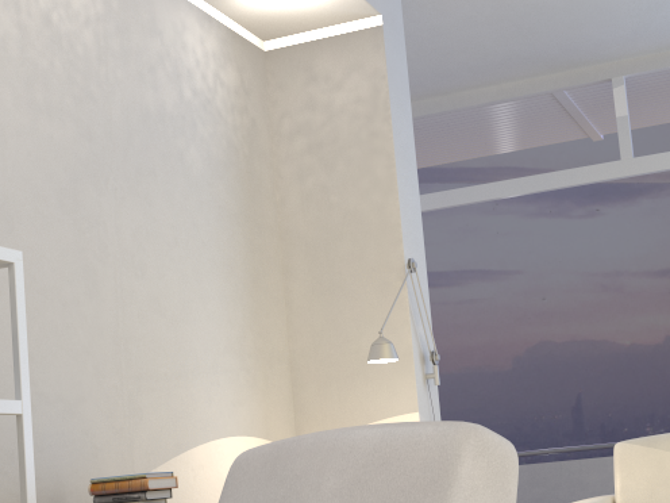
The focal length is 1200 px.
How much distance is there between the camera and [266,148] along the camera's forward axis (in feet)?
21.8

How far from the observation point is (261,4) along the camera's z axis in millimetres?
6329

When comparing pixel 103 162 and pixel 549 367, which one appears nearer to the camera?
pixel 103 162

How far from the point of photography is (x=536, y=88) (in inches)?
348

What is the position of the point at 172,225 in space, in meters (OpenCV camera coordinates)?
(-0.74, -0.12, 5.58)

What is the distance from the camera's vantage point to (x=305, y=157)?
6.63 m

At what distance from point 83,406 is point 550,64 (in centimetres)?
500

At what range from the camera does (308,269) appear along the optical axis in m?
6.52

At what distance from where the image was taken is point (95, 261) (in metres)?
4.97

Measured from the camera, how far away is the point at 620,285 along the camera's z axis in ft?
45.6

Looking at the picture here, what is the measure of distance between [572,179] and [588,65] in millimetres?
825

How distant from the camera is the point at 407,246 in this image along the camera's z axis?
6379 mm

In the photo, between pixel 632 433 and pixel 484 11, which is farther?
pixel 632 433

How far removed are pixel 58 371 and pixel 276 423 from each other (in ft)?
5.97

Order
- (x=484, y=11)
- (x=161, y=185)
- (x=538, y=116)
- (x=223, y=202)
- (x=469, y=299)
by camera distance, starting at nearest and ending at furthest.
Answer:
(x=161, y=185), (x=223, y=202), (x=484, y=11), (x=538, y=116), (x=469, y=299)

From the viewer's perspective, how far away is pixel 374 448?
216 centimetres

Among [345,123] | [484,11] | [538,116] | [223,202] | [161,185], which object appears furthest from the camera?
[538,116]

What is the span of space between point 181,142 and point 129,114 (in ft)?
1.44

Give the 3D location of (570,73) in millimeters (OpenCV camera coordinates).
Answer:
(1724, -1296, 8761)

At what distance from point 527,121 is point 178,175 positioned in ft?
15.0

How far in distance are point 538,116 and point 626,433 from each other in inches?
212

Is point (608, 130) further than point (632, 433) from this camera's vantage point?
No

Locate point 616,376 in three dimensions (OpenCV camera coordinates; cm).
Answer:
(327, 145, 1366)
